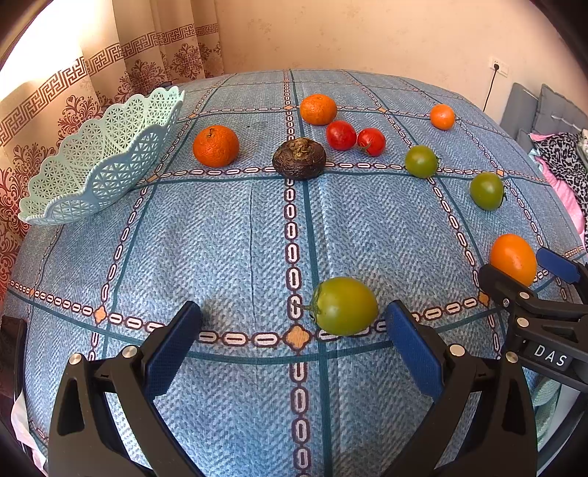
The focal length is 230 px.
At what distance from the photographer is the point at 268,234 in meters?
0.141

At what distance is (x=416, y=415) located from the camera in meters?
0.074

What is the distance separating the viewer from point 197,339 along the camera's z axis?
0.103m

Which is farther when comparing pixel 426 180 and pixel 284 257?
pixel 426 180

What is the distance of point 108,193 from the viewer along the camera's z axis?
12.7 cm

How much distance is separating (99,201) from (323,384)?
0.641 feet

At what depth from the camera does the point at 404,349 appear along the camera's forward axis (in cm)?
8.2

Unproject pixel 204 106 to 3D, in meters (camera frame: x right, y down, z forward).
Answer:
(-0.122, -0.187, 0.260)

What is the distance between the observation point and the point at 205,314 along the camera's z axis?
4.41 inches

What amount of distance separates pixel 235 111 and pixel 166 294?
23.5 cm

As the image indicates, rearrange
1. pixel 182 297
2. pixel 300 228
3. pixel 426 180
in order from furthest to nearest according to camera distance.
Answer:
1. pixel 426 180
2. pixel 300 228
3. pixel 182 297

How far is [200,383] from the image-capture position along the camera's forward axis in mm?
89

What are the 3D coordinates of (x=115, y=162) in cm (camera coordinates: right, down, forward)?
(-11.6, -5.2, 10.9)

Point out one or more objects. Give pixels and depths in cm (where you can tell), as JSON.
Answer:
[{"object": "pale lattice basket", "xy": [99, 161]}, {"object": "curtain", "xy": [110, 73]}, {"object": "blue patterned cloth", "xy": [220, 238], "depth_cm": 14.0}, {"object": "dark wrinkled fruit", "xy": [299, 158], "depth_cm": 15.5}, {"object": "green tomato", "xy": [346, 306], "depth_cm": 9.1}]

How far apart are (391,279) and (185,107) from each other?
0.346 m

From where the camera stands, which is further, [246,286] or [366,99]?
[366,99]

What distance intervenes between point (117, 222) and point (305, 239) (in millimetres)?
154

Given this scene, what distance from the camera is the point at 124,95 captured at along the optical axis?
1.121ft
